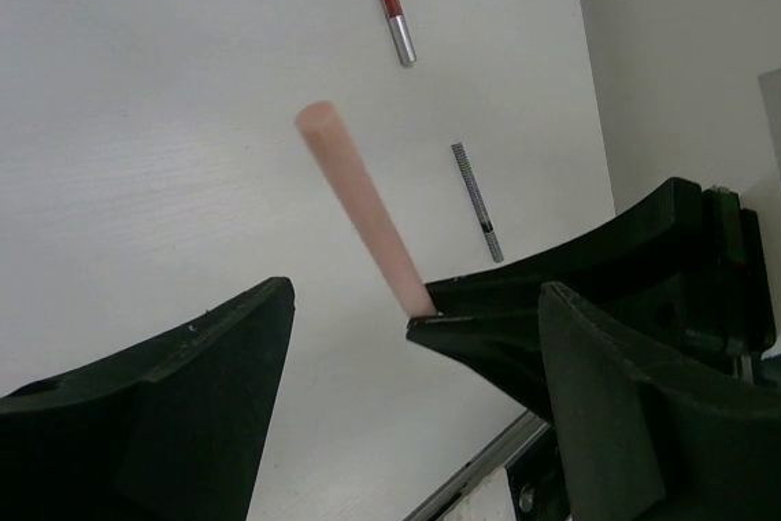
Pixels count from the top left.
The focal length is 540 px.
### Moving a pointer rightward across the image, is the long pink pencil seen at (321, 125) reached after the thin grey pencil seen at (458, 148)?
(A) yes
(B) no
B

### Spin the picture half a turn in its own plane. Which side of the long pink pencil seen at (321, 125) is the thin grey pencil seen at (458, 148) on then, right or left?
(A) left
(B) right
A

